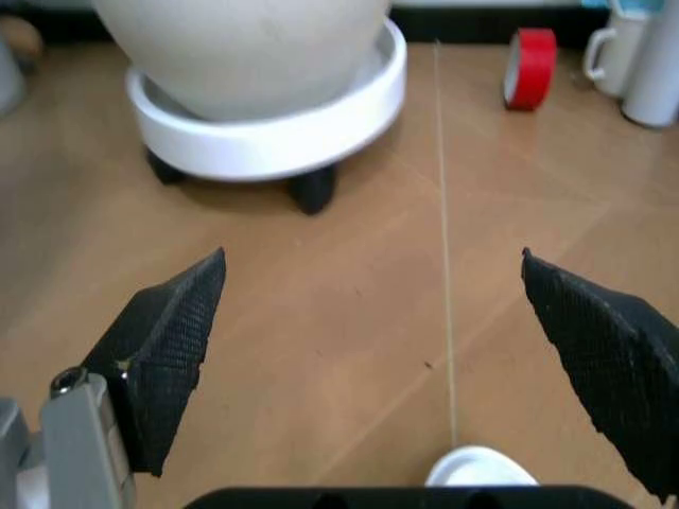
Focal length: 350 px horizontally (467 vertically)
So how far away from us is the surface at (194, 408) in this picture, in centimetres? 31.0
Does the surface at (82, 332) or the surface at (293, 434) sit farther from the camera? surface at (82, 332)
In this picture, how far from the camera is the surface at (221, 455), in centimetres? 28.4
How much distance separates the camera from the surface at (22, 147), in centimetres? 60.9
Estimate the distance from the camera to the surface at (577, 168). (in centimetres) 48.7
